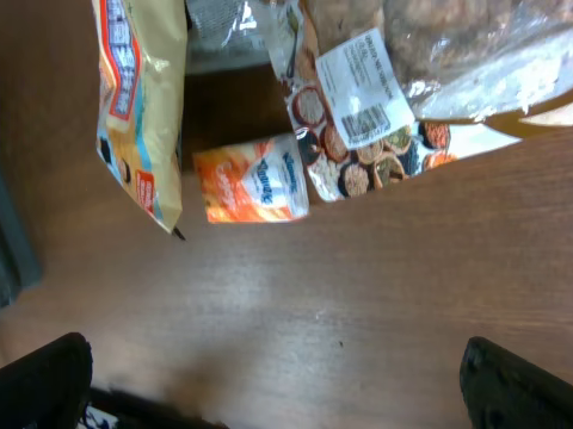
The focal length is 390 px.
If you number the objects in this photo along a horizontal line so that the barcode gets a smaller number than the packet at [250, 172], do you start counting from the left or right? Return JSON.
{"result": "right"}
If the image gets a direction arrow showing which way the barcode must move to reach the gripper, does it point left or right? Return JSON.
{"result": "left"}
